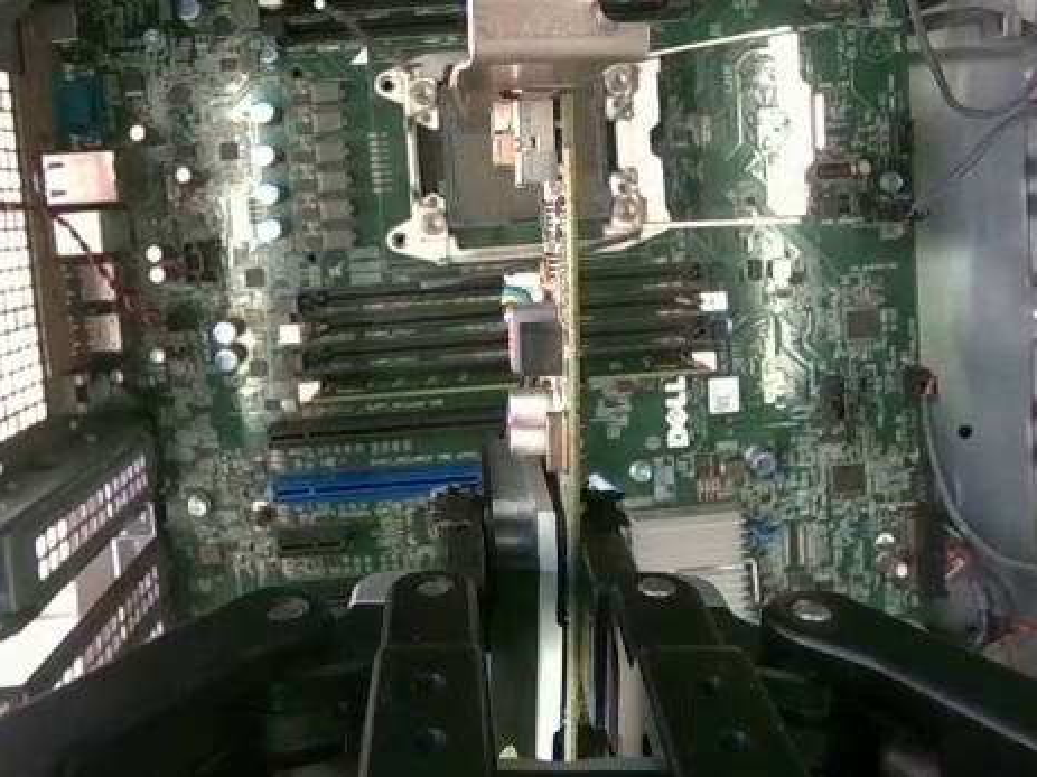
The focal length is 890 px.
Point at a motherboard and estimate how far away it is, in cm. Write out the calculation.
Position in the image: (319, 227)
Opposite edges: (71, 279), (913, 246)
Size in pixels = sqrt((913 - 71)^2 + (279 - 246)^2) = 843 px
True size ≈ 30.2 cm
Depth = focal length * true size / size in pixels = 890 * 30.2 / 843 = 31.9 cm
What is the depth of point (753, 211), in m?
0.322
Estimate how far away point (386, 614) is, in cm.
10.1
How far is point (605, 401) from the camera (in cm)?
32.6
